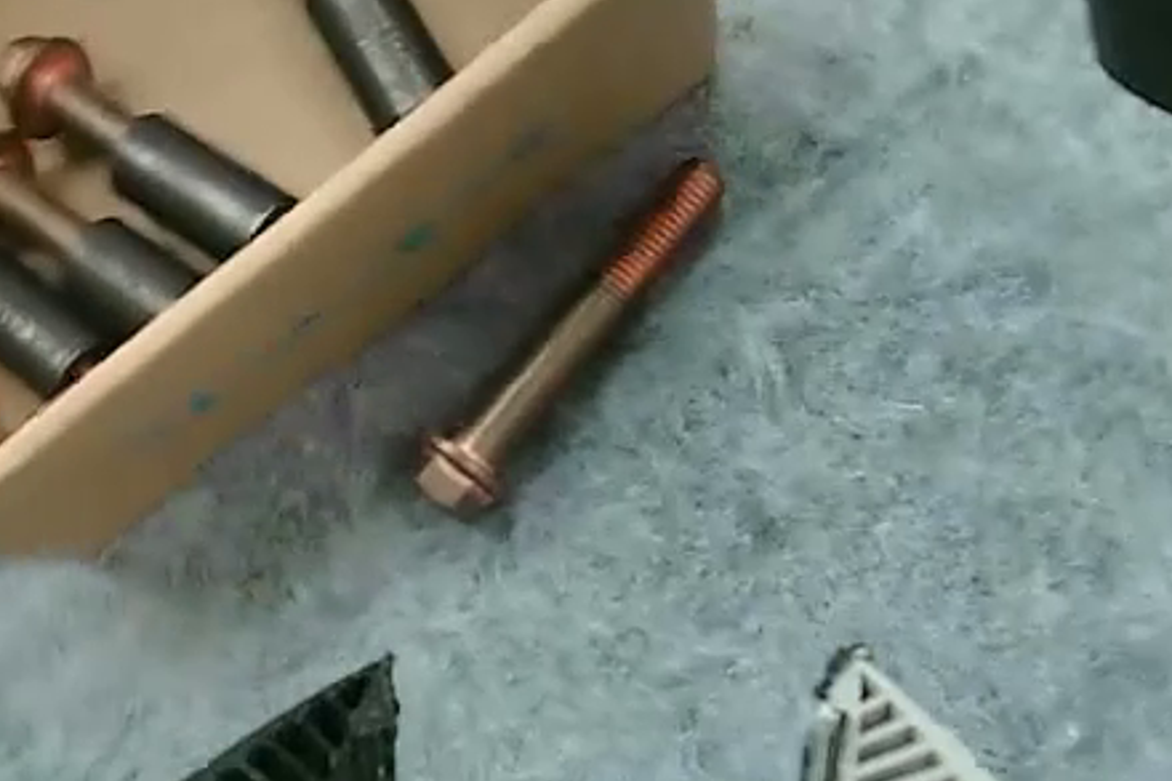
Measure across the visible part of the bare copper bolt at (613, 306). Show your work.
Actual size ~ 7.4 cm
Opposite edges: (434, 501), (723, 187)
Size in the image = sqrt((723 - 434)**2 + (501 - 187)**2) = 427 px
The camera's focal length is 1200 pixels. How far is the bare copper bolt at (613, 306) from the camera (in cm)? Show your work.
Depth = focal length * actual size / size in the image = 1200 * 7.4 / 427 = 20.8 cm
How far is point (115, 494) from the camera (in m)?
0.215
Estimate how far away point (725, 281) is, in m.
0.212
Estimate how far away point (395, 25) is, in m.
0.214
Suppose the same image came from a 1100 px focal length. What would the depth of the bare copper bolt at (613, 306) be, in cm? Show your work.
Depth = focal length * actual size / size in the image = 1100 * 7.4 / 427 = 19.1 cm
